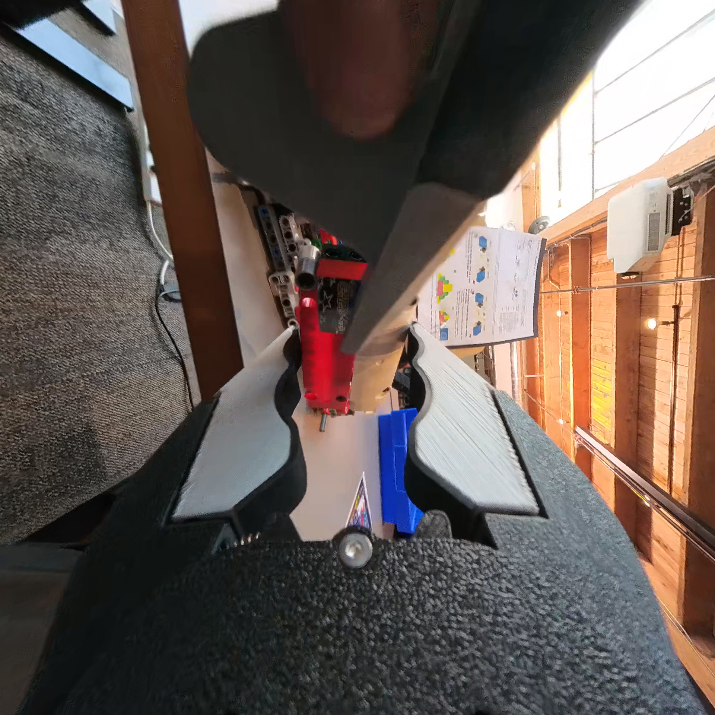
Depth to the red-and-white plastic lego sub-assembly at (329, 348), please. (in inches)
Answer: around 4.7 inches
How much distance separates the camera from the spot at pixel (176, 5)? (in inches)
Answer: around 5.4 inches
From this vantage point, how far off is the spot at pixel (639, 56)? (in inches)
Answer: around 189.3 inches
